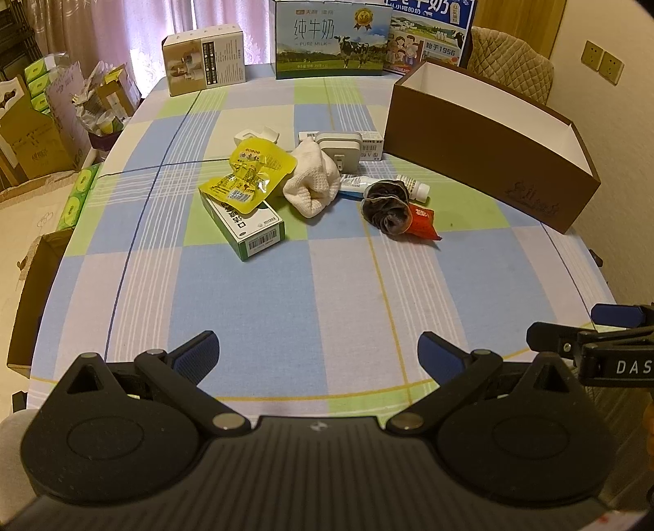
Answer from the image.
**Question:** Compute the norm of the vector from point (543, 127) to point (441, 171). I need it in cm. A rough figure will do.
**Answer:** 31 centimetres

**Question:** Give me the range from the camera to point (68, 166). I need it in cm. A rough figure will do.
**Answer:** 86 centimetres

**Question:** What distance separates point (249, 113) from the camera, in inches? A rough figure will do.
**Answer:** 21 inches

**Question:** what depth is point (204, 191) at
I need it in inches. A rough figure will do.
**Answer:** 13 inches

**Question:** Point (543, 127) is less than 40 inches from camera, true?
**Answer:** yes

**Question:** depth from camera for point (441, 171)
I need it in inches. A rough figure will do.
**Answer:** 17 inches

